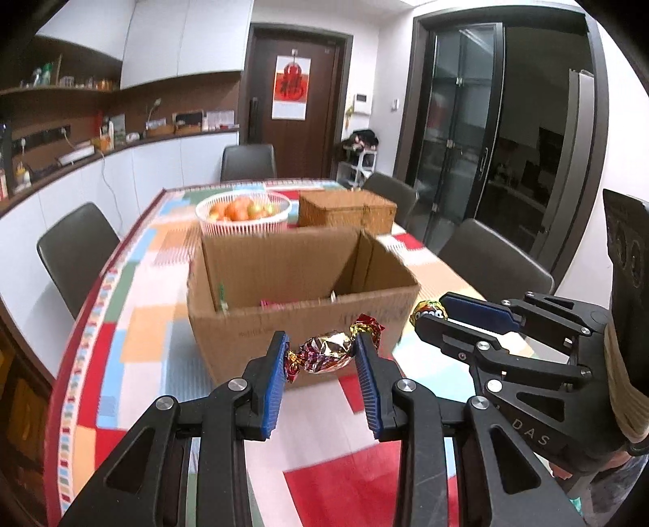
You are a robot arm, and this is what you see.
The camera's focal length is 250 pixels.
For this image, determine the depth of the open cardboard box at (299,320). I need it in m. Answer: Estimated at 0.217 meters.
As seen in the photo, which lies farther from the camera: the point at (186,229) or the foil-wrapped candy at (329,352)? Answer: the point at (186,229)
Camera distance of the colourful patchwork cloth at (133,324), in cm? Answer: Around 33.6 centimeters.
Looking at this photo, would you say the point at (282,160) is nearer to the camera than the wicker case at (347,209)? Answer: no
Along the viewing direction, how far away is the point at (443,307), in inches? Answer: Roughly 6.0 inches from the viewpoint.
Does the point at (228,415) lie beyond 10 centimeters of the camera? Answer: no
